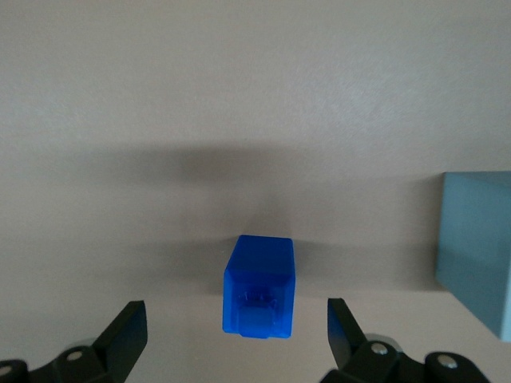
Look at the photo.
- breadth of the small bright-blue plastic block at pixel x=259, y=279: 4.3 cm
- the small bright-blue plastic block at pixel x=259, y=279 distance from viewpoint: 18.8 cm
